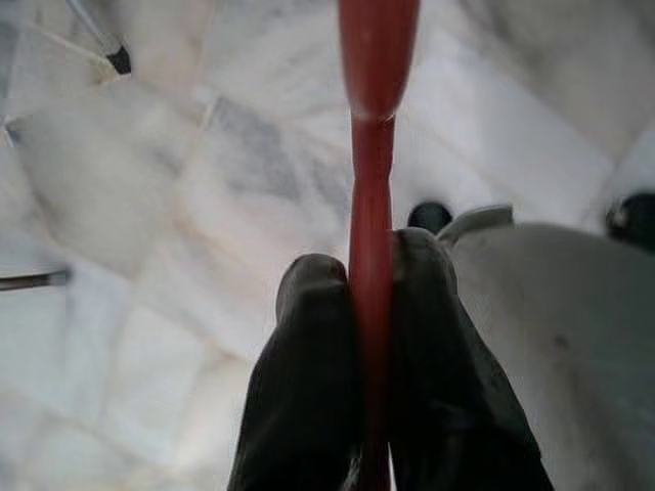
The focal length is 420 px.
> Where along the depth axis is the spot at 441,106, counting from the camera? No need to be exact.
570 mm
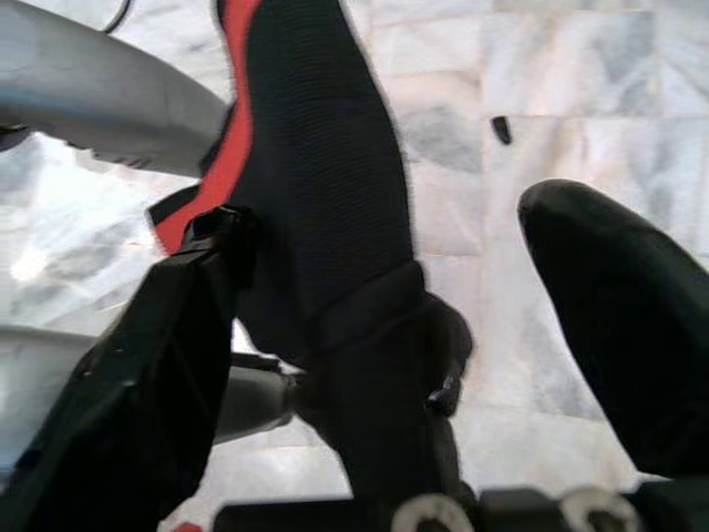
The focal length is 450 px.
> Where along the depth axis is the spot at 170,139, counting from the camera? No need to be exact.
382 mm
